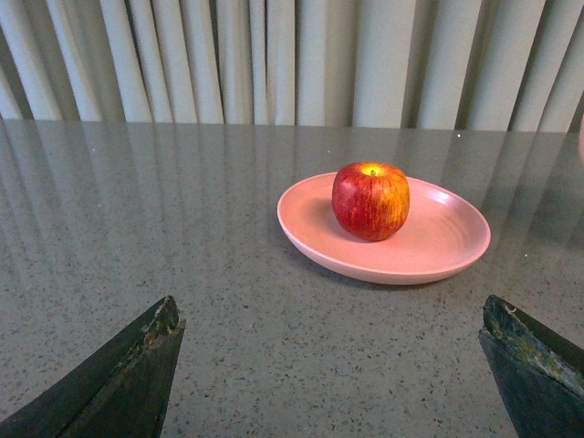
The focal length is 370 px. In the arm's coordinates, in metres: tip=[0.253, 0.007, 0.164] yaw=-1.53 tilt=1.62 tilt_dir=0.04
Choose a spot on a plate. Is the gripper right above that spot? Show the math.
Plate: pixel (443, 247)
Spot straight below the gripper: below the picture
Error right in the picture ~ 0.133 m
Error up in the picture ~ 0.204 m
Picture right, in the arm's axes = (cos(yaw), sin(yaw)) = (cos(-1.53), sin(-1.53)) = (0.041, -0.999)
Picture up, in the arm's axes = (-sin(yaw), cos(yaw)) = (0.999, 0.041)
Move = error right * picture right + error up * picture up = 0.133 * (0.041, -0.999) + 0.204 * (0.999, 0.041) = (0.209, -0.125) m
Target = tip + move = (0.253, 0.007) + (0.209, -0.125) = (0.462, -0.118) m
Length of the move = sqrt(0.209**2 + (-0.125)**2) = 0.244 m
Lined up (within 0.02 m)? 0.244 >= 0.02, so no
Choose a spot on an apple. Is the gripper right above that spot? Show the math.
Apple: pixel (371, 202)
Spot straight below the gripper: below the picture
Error right in the picture ~ 0.061 m
Error up in the picture ~ 0.203 m
Picture right, in the arm's axes = (cos(yaw), sin(yaw)) = (cos(-1.53), sin(-1.53)) = (0.041, -0.999)
Picture up, in the arm's axes = (-sin(yaw), cos(yaw)) = (0.999, 0.041)
Move = error right * picture right + error up * picture up = 0.061 * (0.041, -0.999) + 0.203 * (0.999, 0.041) = (0.205, -0.053) m
Target = tip + move = (0.253, 0.007) + (0.205, -0.053) = (0.458, -0.046) m
Length of the move = sqrt(0.205**2 + (-0.053)**2) = 0.212 m
Lined up (within 0.02 m)? 0.212 >= 0.02, so no
